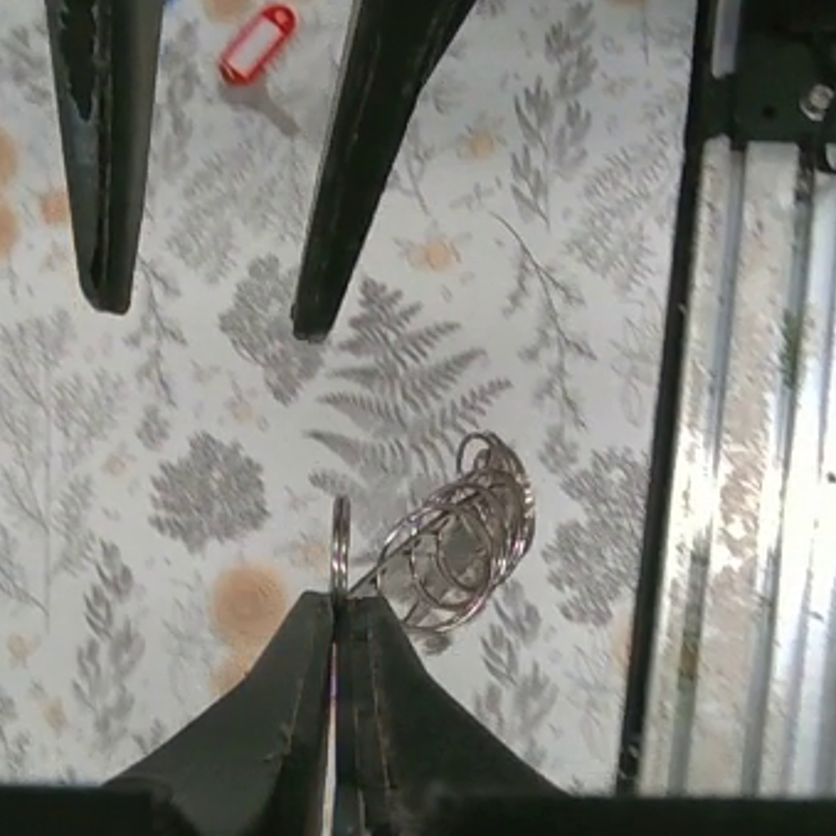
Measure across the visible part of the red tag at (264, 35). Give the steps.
True size ~ 4.8 cm
Endpoints: (228, 79), (288, 7)
Size in the image = sqrt((288 - 228)**2 + (79 - 7)**2) = 94 px
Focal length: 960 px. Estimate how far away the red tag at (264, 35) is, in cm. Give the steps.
Depth = focal length * true size / size in the image = 960 * 4.8 / 94 = 49.0 cm
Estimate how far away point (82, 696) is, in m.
0.486
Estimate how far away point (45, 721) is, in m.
0.489
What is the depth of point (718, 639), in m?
0.420
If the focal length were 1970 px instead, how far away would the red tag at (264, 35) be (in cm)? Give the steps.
Depth = focal length * true size / size in the image = 1970 * 4.8 / 94 = 100.6 cm
